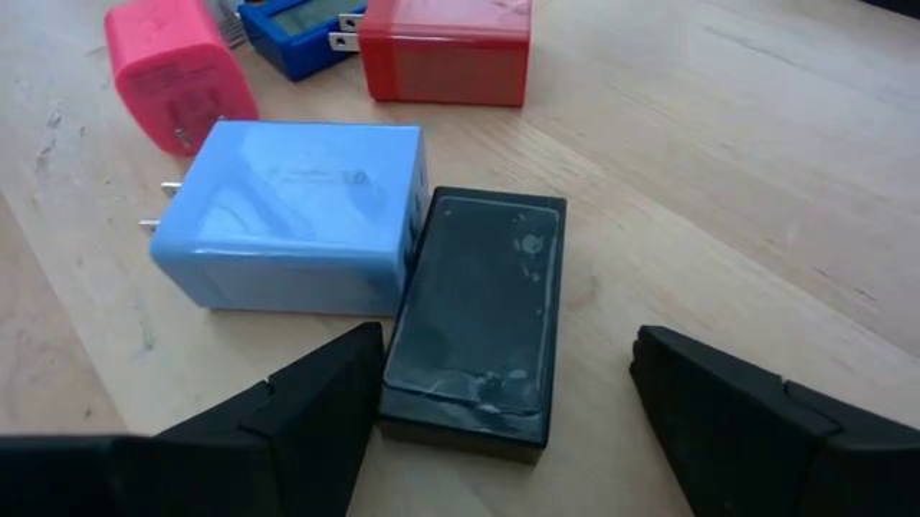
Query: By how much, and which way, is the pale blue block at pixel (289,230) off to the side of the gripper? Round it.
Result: Around 2 inches to the left.
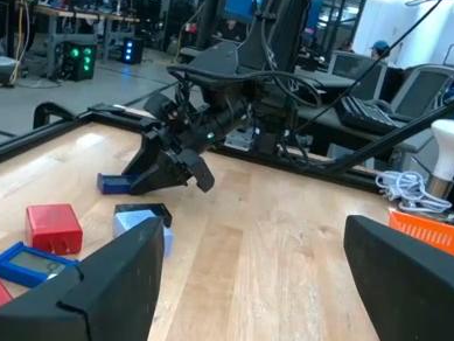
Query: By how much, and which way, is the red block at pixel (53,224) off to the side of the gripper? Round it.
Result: Around 7 inches to the left.
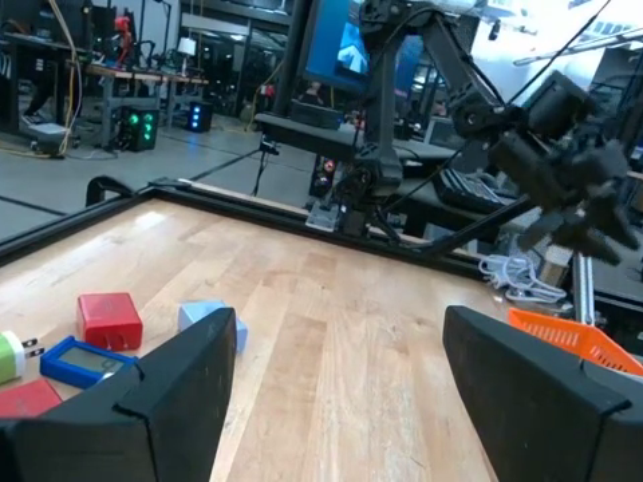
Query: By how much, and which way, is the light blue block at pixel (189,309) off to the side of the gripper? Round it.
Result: Around 4 inches to the left.
